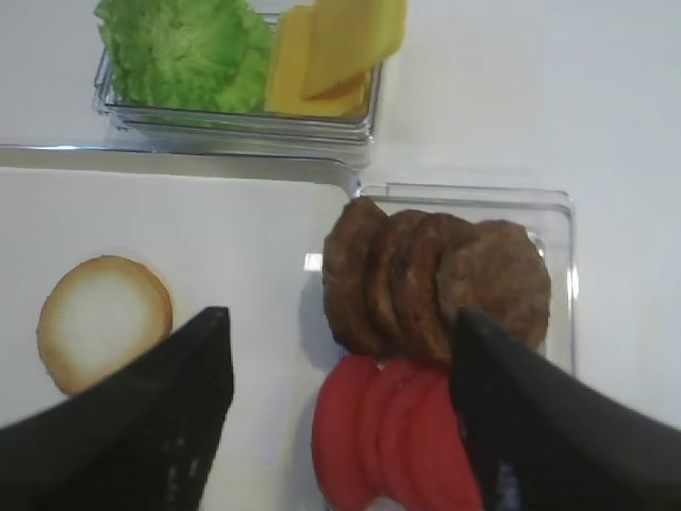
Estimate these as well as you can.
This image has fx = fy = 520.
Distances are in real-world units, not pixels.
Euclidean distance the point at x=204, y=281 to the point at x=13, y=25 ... 325 millimeters
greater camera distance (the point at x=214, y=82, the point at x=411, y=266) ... the point at x=214, y=82
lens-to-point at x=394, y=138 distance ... 395 millimeters
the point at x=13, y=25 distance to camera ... 487 millimeters
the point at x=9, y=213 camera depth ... 427 millimeters
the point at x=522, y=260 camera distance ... 325 millimeters
